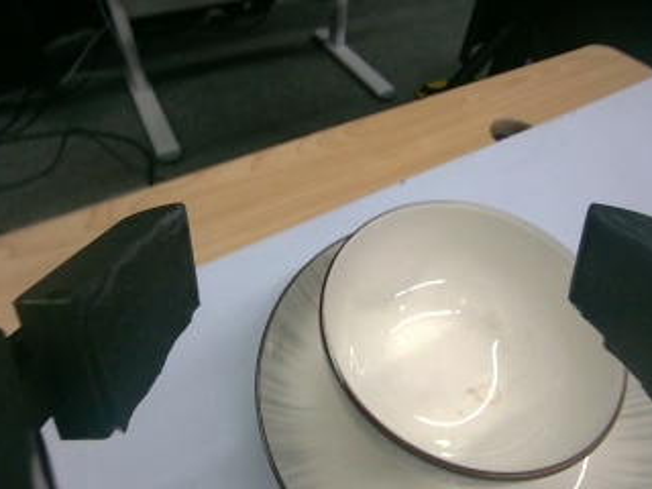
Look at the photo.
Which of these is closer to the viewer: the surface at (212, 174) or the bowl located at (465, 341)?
bowl located at (465, 341)

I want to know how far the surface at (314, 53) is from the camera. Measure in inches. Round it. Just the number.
70

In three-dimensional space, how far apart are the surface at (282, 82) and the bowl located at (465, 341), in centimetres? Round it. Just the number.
157

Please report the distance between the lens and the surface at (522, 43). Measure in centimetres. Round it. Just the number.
124

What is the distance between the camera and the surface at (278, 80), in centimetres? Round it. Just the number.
165

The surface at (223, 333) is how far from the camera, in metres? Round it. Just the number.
0.24

